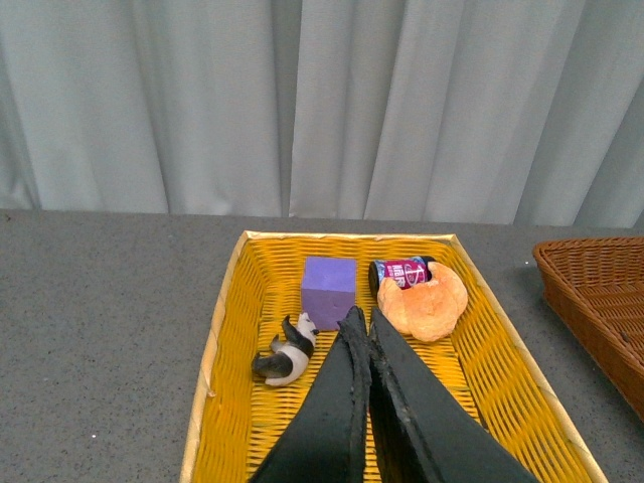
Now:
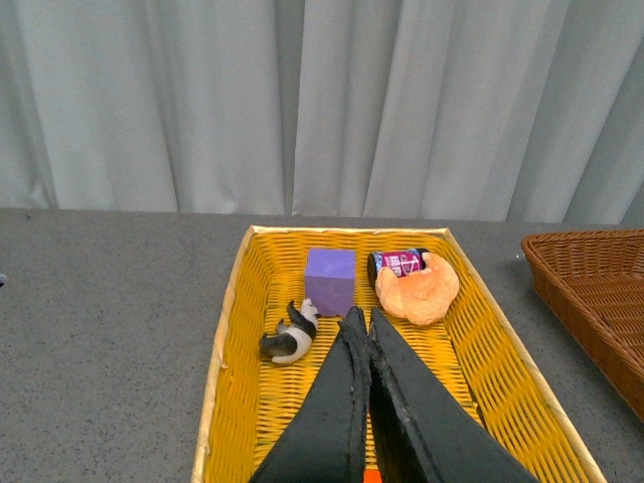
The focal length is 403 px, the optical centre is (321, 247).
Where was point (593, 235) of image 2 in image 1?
[609, 243]
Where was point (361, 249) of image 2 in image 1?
[362, 256]
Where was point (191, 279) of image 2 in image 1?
[181, 287]
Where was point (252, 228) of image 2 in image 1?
[245, 234]
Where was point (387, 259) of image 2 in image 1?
[390, 268]
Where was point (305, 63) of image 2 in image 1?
[303, 56]
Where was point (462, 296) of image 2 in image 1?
[470, 310]
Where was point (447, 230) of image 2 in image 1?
[453, 237]
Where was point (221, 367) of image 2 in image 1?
[208, 396]
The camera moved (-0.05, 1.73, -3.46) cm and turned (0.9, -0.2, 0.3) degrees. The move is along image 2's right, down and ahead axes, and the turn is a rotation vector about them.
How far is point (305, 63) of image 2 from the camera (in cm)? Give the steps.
Same point in image 1: (303, 56)
Lens distortion: small
Corrected for the turn = (303, 56) rotated by (-0.9, 0.2, -0.3) degrees = (304, 64)
Shift in x = 304 - 305 = -1 px, too small to triangulate
Depth by eye ~ 53.4 cm
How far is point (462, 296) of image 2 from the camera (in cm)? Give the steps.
Same point in image 1: (470, 310)
Lens distortion: small
Corrected for the turn = (470, 310) rotated by (-0.9, 0.2, -0.3) degrees = (472, 316)
Shift in y = 316 - 296 = 20 px
Pixels from centre = 316 - 247 = 69 px
Depth = (focal length * move down - pixels from centre * move ahead) / shift = (403 * 1.73 - 69 * (-3.46)) / 20 = (697.19 - (-238.74)) / 20 = 935.93 / 20 = 46.8 cm
